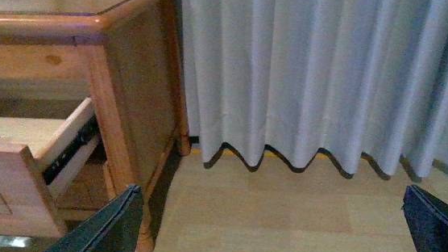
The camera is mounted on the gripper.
How far are the tips of the gripper jaws from the drawer near (23, 170) (centimeters)?
34.2 cm
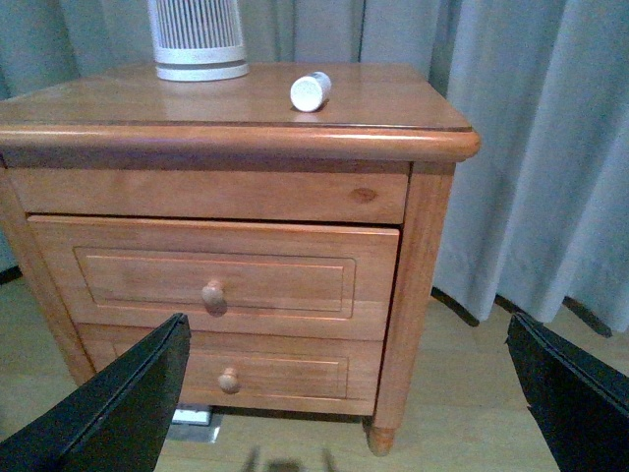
How far are the tips of the gripper jaws from the medicine bottle (centimeters)?
29.9 cm
